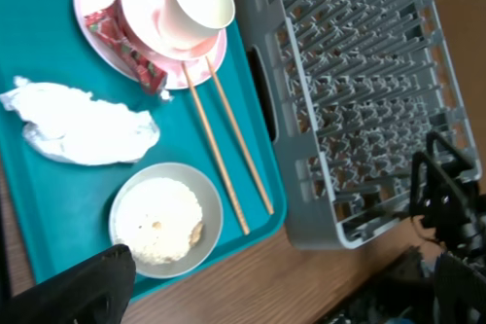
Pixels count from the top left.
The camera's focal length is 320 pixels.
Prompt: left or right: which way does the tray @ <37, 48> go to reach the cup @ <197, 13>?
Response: right

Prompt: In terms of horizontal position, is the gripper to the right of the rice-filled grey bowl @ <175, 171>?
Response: yep

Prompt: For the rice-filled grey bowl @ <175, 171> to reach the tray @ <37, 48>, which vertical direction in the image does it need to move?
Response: up

